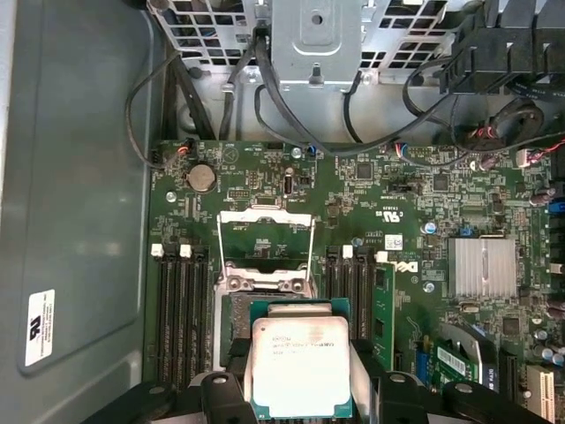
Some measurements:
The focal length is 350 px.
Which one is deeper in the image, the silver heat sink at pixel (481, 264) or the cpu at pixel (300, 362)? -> My answer is the silver heat sink.
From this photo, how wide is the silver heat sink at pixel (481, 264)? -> Around 4.7 cm across.
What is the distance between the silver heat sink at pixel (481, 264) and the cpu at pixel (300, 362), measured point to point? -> About 16.8 cm.
